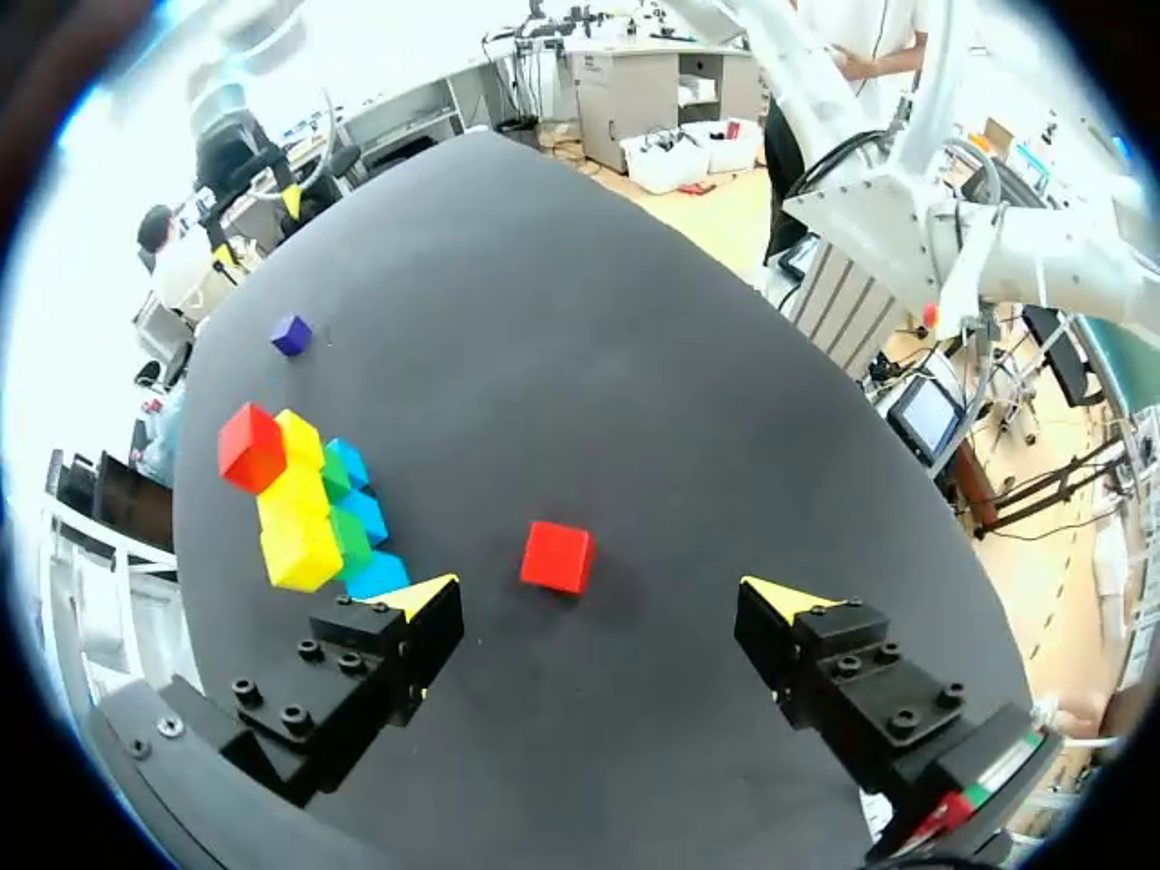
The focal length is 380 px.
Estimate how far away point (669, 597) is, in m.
0.196
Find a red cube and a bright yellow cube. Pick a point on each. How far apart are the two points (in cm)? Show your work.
Red cube: at (557, 553), depth ≈ 18.4 cm
Bright yellow cube: at (299, 435), depth ≈ 16.8 cm
Gap across the image ≈ 16.0 cm
Depth gap = 18.4 - 16.8 = 1.6 cm
Distance = sqrt(gap across the image^2 + depth gap^2) = sqrt(16.0^2 + 1.6^2) = 16.1 cm
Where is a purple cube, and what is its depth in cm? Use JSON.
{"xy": [292, 334], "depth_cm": 29.2}
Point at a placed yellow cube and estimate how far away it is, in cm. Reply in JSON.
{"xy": [299, 548], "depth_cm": 13.3}
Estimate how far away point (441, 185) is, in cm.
41.6
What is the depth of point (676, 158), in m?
1.460
